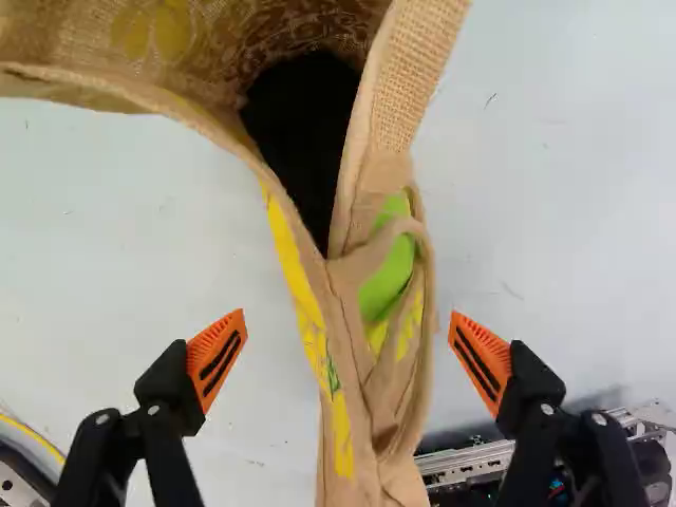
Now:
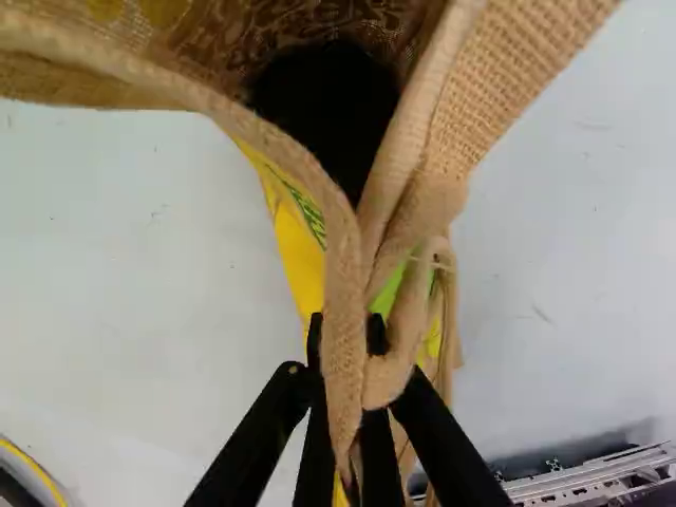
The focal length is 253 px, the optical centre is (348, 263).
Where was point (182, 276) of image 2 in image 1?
[189, 262]
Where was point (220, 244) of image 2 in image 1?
[223, 232]
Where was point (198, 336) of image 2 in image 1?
[204, 317]
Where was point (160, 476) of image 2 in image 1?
hidden
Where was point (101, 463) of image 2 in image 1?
hidden
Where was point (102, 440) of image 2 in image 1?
hidden
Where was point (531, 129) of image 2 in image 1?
[494, 124]
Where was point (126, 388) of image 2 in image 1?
[139, 367]
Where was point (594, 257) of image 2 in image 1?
[555, 237]
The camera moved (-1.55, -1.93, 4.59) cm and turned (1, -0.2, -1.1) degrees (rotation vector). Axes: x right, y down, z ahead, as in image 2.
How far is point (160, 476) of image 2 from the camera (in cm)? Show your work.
Same point in image 1: hidden, so can't triangulate
Depth ≈ 54.0 cm
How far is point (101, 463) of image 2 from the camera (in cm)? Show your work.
Same point in image 1: hidden, so can't triangulate
Depth ≈ 53.9 cm
